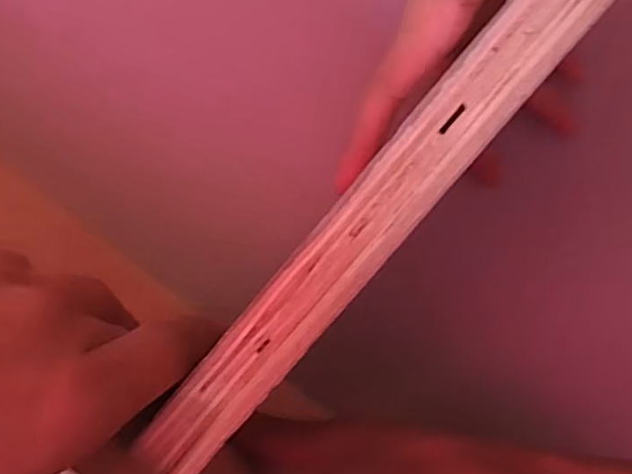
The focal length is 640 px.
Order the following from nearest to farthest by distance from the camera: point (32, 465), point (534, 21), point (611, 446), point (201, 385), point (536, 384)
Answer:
point (32, 465), point (534, 21), point (201, 385), point (611, 446), point (536, 384)

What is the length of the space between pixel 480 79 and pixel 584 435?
365mm

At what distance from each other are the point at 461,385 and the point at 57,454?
0.441 meters

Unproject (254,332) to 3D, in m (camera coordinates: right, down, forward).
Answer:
(-0.019, 0.031, 0.205)

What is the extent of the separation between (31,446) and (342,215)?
0.106 m

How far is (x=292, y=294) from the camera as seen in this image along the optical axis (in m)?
0.202

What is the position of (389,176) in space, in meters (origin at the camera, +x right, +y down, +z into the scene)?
(0.023, -0.019, 0.196)

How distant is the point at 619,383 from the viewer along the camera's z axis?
46.2 cm

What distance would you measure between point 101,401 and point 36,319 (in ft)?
0.092

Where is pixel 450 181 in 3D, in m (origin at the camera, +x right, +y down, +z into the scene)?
(0.036, -0.015, 0.172)

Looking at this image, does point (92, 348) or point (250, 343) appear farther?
point (250, 343)

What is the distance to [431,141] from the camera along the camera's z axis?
7.63 inches

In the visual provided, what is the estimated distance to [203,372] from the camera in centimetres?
20.8

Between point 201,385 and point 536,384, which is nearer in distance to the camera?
point 201,385

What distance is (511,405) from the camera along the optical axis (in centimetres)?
51.2

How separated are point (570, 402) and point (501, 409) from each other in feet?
0.185

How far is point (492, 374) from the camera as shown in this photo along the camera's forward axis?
1.767ft

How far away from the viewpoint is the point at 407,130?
0.194 meters

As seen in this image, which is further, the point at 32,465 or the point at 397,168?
the point at 397,168

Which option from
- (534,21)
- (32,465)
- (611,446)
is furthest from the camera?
(611,446)

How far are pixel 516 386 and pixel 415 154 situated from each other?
0.383 m

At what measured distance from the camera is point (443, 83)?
192mm

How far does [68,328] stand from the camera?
0.170m
